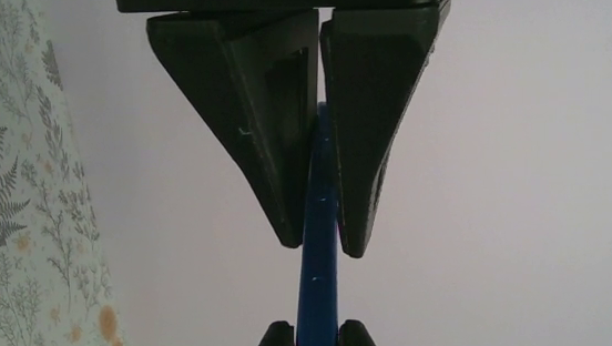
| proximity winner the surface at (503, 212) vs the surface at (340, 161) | the surface at (340, 161) |
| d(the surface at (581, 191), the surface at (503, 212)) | 9.4 centimetres |
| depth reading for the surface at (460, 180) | 56.2 centimetres |
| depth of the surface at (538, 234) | 56.4 centimetres |
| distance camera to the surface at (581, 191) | 55.6 centimetres |
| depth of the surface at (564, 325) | 57.3 centimetres |
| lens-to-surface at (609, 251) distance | 56.3 centimetres |
